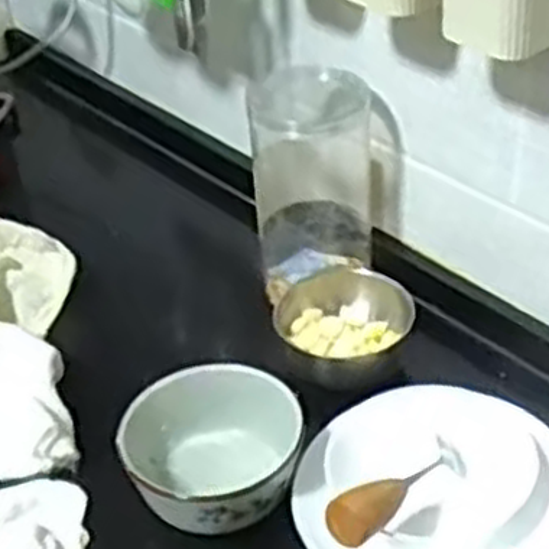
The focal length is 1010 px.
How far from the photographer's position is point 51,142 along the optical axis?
1293 millimetres

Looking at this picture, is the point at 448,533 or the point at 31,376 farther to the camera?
the point at 31,376

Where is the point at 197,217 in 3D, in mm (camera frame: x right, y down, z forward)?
(-87, -65, 1180)

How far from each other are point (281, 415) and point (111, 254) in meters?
0.560

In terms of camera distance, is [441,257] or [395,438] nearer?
[395,438]

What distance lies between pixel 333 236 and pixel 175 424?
0.742ft

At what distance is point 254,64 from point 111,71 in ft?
0.929

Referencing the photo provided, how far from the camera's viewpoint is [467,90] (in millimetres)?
759

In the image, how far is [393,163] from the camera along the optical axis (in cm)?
86.5

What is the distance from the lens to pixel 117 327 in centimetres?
123.8

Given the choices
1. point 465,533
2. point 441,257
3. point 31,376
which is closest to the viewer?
point 465,533

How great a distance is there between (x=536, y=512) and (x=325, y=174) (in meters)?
0.313

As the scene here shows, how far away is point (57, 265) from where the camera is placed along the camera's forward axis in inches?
36.26

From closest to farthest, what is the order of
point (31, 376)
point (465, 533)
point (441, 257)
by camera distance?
1. point (465, 533)
2. point (31, 376)
3. point (441, 257)

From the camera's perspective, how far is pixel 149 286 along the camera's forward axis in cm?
121.9

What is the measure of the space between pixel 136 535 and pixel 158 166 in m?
0.573

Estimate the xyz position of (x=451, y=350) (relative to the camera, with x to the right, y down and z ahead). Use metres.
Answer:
(0.145, 0.062, 0.818)

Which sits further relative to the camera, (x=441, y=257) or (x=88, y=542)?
(x=441, y=257)

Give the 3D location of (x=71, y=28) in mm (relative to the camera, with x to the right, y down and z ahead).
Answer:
(-221, -272, 1150)

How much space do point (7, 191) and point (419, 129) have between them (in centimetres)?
66.5

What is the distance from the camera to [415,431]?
709 millimetres

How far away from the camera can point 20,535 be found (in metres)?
0.708

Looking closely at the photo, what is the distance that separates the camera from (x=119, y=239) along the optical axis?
4.104 feet
